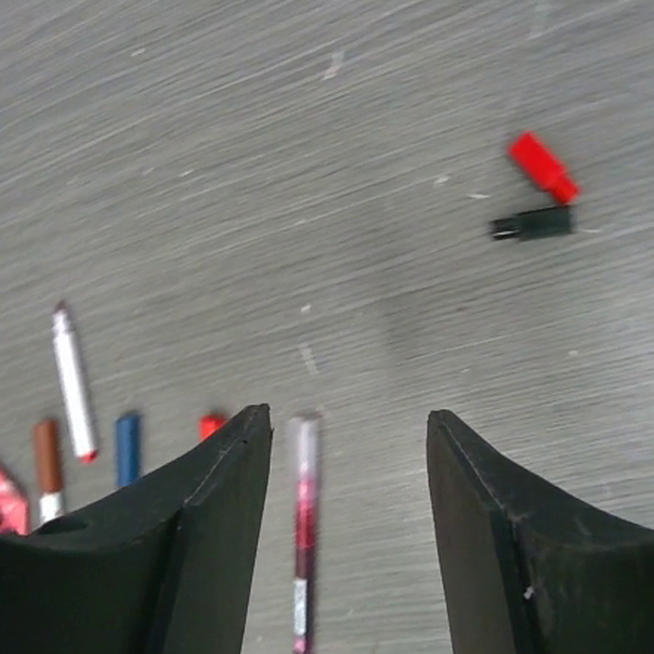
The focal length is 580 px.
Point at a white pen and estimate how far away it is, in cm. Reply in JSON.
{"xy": [64, 340], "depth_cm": 31.2}
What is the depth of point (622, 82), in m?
0.24
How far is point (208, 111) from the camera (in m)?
0.28
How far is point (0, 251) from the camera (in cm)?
32.2
